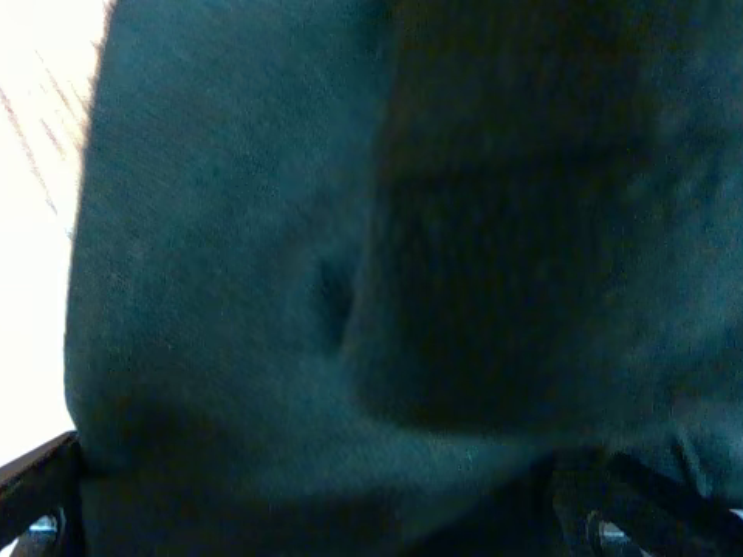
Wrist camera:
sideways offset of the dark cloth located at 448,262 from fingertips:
right by 24 millimeters
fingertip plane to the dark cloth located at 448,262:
20 millimeters
